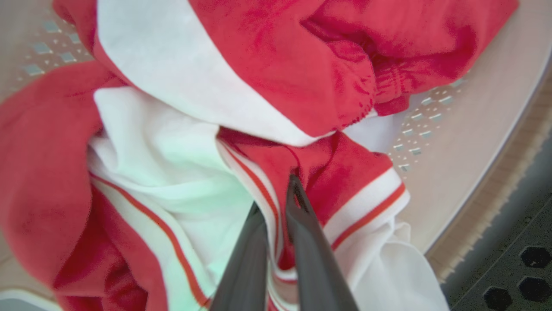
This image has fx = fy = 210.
Which of the two, pixel (506, 134) or pixel (459, 107), is further from the camera?
Answer:
pixel (459, 107)
Can you tell how far the basket seen at (470, 142) is from the camera? (Unit: cm) A rough figure will do.
Answer:
10
Which is nearer in depth, pixel (485, 179) or pixel (423, 150)?
Answer:
pixel (485, 179)
How far into the scene is pixel (480, 139), counting from the camera? (Unit: cm) A rough figure will do.
Answer:
9
